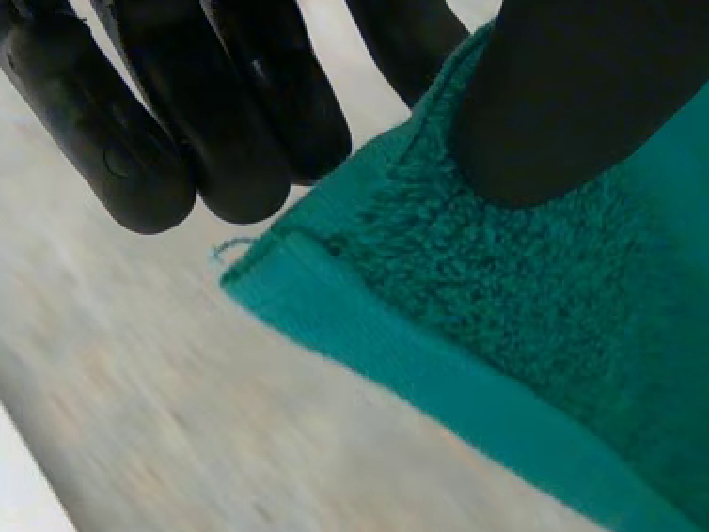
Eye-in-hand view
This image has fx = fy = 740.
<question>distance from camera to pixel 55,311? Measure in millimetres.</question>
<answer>Roughly 615mm from the viewpoint.</answer>
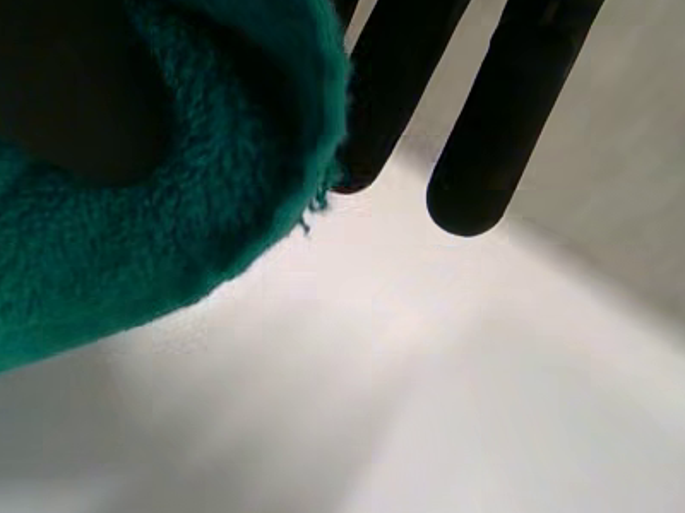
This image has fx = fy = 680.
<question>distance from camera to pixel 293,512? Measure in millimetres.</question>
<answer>Roughly 251mm from the viewpoint.</answer>
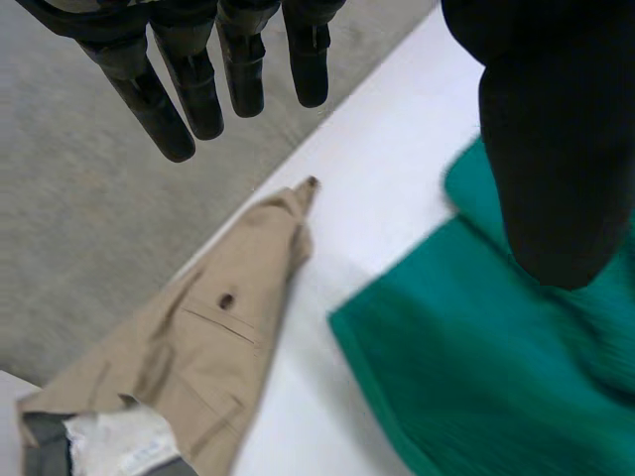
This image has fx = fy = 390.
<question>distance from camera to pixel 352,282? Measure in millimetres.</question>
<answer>Roughly 341mm from the viewpoint.</answer>
